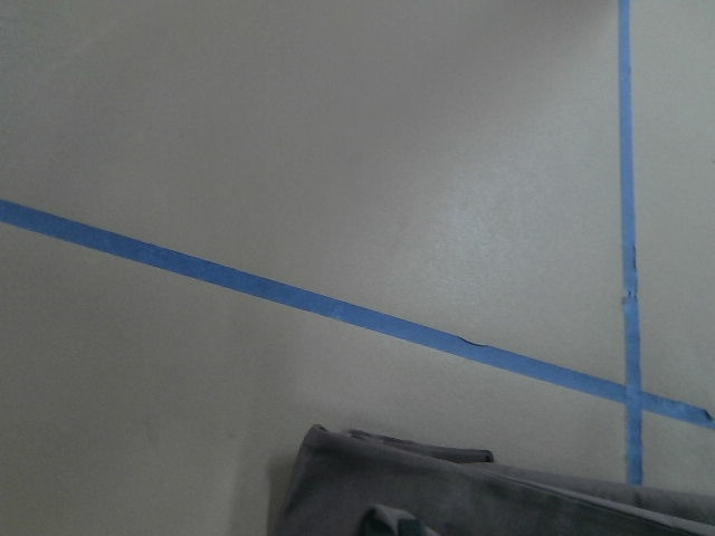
Which of point (x=488, y=92) or point (x=19, y=235) is the shorter distance from the camera?
Point (x=19, y=235)
distance camera point (x=135, y=261)
I need it in meters. A rough figure will do.
0.24 metres
Guess how far point (x=5, y=166) is from the lens. I need it in meters. A rough figure will do.
0.24 metres
What's the distance between point (x=135, y=261) and point (x=5, y=166) (meters)? A rough figure will do.
0.07 metres
What's the camera's distance to point (x=588, y=500) (meters)? A rough figure will do.
0.24 metres
Work out how far point (x=429, y=486) is from the camera's viewpoint. I need it in meters. A rough figure will do.
0.23 metres
Estimate the distance from the camera to point (x=531, y=452). I need it in meters. A rough figure will do.
0.25 metres
